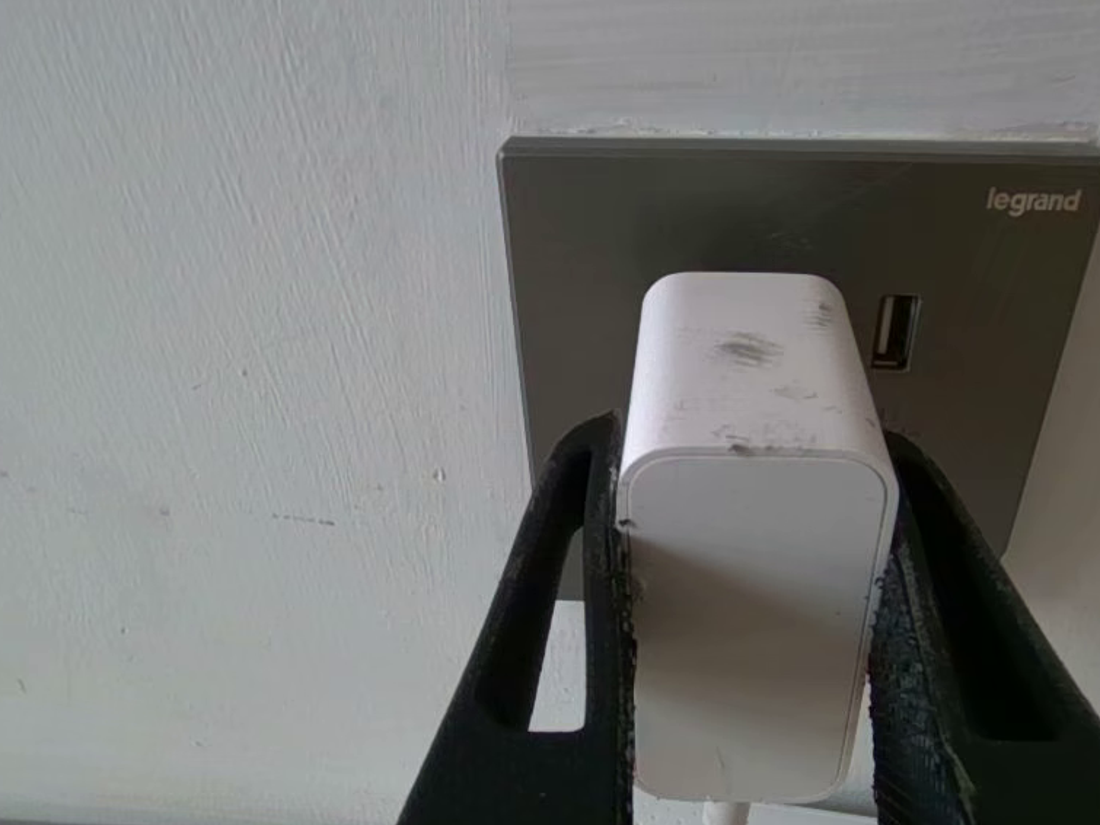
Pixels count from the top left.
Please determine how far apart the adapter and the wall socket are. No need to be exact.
around 6 cm

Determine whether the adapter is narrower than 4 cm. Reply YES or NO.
YES

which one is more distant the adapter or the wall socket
the wall socket

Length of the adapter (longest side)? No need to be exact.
around 7 cm

